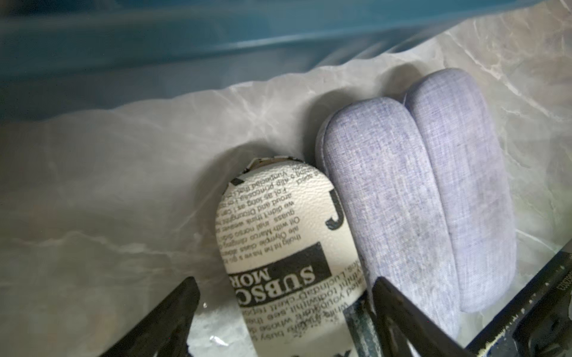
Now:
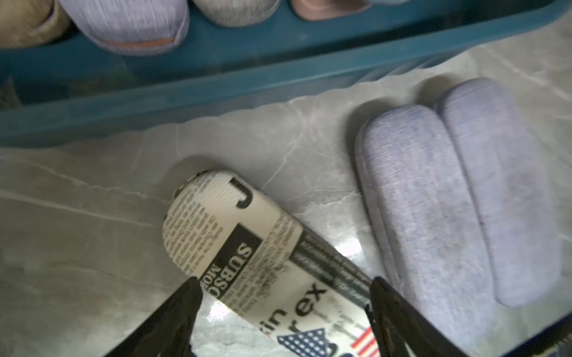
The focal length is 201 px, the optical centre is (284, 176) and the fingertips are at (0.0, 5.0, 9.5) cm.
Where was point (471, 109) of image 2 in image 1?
[443, 105]
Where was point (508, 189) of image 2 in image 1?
[476, 196]
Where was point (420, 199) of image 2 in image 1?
[392, 216]
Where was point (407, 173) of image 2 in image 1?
[378, 185]
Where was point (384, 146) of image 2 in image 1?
[351, 151]
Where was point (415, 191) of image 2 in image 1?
[386, 207]
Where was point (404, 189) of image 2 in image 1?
[375, 205]
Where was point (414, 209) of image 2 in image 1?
[386, 229]
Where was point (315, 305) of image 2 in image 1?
out of view
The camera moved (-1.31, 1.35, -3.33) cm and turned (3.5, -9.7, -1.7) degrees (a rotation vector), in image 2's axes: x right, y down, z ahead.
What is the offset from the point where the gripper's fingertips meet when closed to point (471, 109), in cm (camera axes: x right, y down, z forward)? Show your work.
In image 1: (443, 105)
Lens distortion: small
With the camera's turn undone = (443, 105) rotated by (-3.5, 9.7, 1.7) degrees = (505, 114)
Disparity in x = 505 - 471 = 34 px
Pixels from centre = 505 - 284 = 221 px
Depth = (focal length * move right - pixels from centre * move ahead) / disparity = (201 * (-1.31) - 221 * (-3.33)) / 34 = (-263.31 - (-735.93)) / 34 = 472.62 / 34 = 13.9 cm
Right of the camera ≈ 13.0 cm
Down from the camera ≈ -4.4 cm
Offset = (right, down, depth) - fingertips = (13.0, -4.4, 13.9) - (0.0, 5.0, 9.5) = (13.0, -9.4, 4.4) cm
Would closing now pinch that exact spot? no
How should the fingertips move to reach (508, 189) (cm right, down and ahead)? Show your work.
In image 1: (476, 196)
Lens distortion: small
With the camera's turn undone = (476, 196) rotated by (-3.5, 9.7, 1.7) degrees = (556, 222)
Disparity in x = 556 - 508 = 48 px
Pixels from centre = 556 - 284 = 272 px
Depth = (focal length * move right - pixels from centre * move ahead) / disparity = (201 * (-1.31) - 272 * (-3.33)) / 48 = (-263.31 - (-905.76)) / 48 = 642.45 / 48 = 13.4 cm
Right of the camera = (x - centre x) * depth / focal length = (508 - 284) * 13.4 / 201 = 14.9 cm
Down from the camera = (y - centre y) * depth / focal length = (189 - 176) * 13.4 / 201 = 0.9 cm
Offset = (right, down, depth) - fingertips = (14.9, 0.9, 13.4) - (0.0, 5.0, 9.5) = (14.9, -4.1, 3.9) cm
Would closing now pinch that exact spot? no
